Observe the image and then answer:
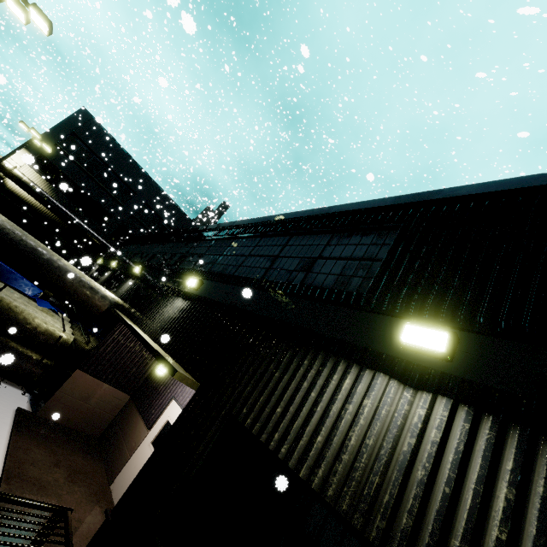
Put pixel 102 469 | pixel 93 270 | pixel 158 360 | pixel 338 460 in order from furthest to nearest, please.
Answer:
1. pixel 93 270
2. pixel 102 469
3. pixel 158 360
4. pixel 338 460

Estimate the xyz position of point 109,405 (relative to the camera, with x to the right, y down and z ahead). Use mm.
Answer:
(-5437, 4387, 9086)

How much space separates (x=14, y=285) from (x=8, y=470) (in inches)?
330

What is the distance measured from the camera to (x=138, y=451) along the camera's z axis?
7.41 meters

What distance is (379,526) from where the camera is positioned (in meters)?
2.14

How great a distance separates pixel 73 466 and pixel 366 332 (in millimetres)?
8305

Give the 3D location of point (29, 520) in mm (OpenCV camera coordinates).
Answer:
(-1985, 2013, 2225)

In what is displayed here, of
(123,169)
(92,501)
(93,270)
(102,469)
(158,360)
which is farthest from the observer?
(123,169)

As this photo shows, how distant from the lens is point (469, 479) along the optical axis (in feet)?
6.64

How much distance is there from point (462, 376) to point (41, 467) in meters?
8.65

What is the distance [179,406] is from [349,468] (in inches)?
253

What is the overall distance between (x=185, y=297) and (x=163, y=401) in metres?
3.43

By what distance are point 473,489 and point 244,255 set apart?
20.0ft

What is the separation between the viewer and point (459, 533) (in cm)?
188

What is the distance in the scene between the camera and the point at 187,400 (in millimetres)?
7609

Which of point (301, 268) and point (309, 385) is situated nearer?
point (309, 385)

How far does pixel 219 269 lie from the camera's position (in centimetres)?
766

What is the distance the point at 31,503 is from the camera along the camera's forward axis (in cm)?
236

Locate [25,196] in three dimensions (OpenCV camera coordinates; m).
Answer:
(-20.58, -6.41, 22.67)

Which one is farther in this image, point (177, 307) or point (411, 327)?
point (177, 307)

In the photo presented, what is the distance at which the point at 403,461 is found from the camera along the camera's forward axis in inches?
91.2

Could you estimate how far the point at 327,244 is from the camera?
5.41 m

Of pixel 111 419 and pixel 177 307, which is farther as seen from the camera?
pixel 111 419
